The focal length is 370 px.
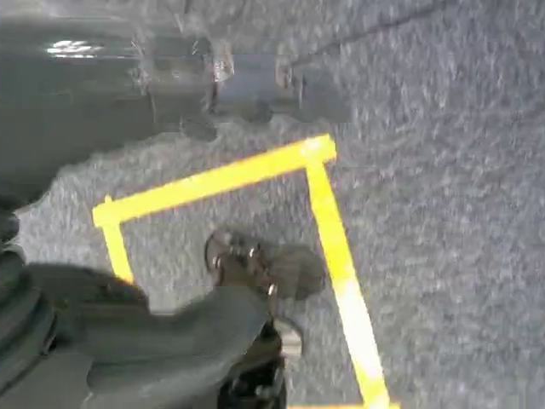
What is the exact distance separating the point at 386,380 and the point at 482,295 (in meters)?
0.218

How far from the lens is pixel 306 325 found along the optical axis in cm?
67.1

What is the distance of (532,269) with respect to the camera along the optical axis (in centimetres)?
58.5

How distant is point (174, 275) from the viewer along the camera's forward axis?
738 mm

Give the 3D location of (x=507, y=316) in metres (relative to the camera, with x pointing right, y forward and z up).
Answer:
(0.384, 0.589, -0.183)

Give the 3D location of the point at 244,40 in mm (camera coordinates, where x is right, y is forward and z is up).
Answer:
(-57, 746, 336)

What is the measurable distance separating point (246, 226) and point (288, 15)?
0.428 meters

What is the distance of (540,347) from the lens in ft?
1.883

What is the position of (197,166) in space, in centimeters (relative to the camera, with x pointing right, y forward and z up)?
(-15.4, 74.6, 7.7)

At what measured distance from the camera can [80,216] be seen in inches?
31.58

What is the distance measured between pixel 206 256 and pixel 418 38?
1.853 feet

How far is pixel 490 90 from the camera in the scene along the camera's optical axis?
24.62 inches

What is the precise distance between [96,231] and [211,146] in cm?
31.6

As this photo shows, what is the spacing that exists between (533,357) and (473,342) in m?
0.090

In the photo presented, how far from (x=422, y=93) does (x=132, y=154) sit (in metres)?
0.594

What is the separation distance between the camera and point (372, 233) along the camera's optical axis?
2.139 feet

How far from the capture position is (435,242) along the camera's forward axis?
0.625 metres

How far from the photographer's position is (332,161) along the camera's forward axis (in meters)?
0.680
